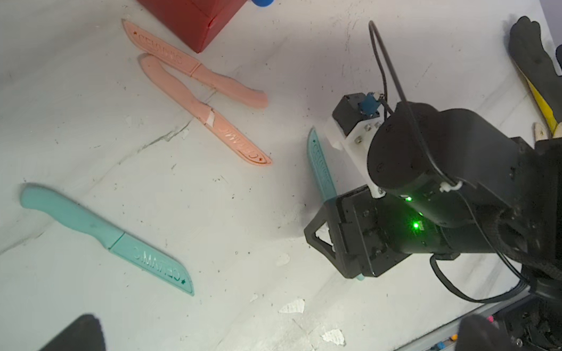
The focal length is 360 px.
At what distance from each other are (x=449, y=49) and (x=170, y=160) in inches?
17.65

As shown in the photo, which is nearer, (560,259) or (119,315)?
(560,259)

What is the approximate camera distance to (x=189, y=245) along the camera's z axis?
14.32 inches

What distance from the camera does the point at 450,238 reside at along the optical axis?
276 millimetres

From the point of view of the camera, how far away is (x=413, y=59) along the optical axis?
50.9 cm

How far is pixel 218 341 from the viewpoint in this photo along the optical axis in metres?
0.365

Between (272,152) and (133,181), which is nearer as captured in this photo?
(133,181)

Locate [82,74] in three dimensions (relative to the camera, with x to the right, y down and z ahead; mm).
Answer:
(-194, -93, 345)

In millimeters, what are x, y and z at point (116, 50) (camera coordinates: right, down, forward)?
(-168, -121, 359)

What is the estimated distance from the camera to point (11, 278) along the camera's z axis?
0.310 meters

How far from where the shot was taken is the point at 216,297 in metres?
0.368

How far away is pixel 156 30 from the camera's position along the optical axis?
37.5cm

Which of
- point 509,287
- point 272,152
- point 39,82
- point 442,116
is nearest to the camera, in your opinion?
point 442,116

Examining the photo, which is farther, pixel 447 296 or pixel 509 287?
pixel 509 287

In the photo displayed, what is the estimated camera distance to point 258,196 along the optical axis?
39.6cm

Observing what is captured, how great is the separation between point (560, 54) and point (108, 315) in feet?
2.553

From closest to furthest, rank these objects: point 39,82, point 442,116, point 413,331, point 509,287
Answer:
point 442,116
point 39,82
point 413,331
point 509,287

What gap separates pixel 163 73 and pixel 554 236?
34.8 centimetres

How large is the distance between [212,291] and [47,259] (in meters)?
0.146

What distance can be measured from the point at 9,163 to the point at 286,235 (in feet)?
0.876

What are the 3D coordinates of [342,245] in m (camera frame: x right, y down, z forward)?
(0.055, 0.058, 0.334)

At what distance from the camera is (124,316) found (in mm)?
337

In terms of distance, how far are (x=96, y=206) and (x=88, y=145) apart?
0.054 metres
